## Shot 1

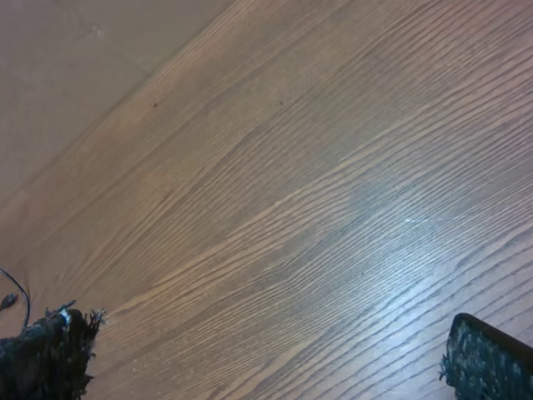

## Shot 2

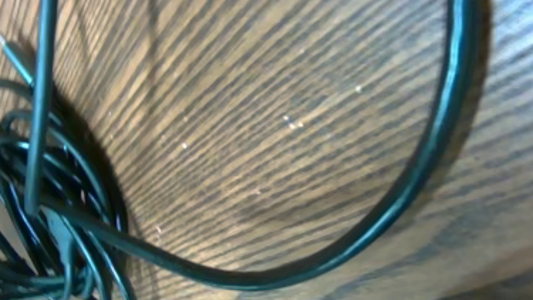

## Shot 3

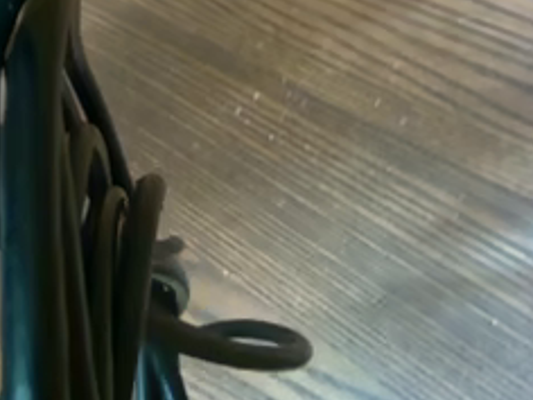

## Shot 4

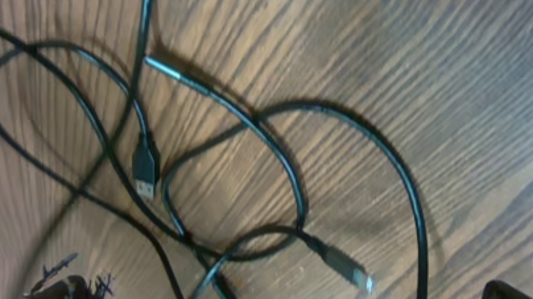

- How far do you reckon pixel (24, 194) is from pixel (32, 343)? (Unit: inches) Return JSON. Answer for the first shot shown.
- {"result_in": 33.0}
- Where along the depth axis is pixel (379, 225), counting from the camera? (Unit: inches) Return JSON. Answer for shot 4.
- {"result_in": 8.9}
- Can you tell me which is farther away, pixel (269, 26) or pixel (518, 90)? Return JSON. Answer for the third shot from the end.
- {"result": "pixel (269, 26)"}
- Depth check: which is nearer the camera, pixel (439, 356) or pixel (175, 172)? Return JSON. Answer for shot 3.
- {"result": "pixel (439, 356)"}
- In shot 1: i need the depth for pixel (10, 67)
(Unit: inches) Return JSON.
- {"result_in": 22.8}
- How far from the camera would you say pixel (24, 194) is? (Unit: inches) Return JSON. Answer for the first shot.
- {"result_in": 30.3}
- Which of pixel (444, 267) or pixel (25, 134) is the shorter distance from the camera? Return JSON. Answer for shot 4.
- {"result": "pixel (444, 267)"}
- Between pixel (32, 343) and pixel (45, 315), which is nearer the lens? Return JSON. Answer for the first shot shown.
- {"result": "pixel (32, 343)"}
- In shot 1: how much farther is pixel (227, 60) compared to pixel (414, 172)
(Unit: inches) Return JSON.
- {"result_in": 7.7}
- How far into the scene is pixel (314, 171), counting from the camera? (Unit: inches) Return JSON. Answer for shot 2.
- {"result_in": 4.3}
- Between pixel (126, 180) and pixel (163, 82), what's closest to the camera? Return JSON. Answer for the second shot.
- {"result": "pixel (163, 82)"}
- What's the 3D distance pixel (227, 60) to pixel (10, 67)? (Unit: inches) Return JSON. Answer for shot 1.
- {"result_in": 13.6}
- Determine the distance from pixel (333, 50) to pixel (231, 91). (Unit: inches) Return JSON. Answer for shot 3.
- {"result_in": 2.0}
